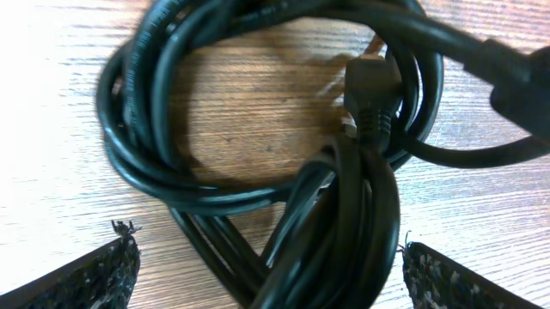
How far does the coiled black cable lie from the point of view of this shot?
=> ~0.073 m
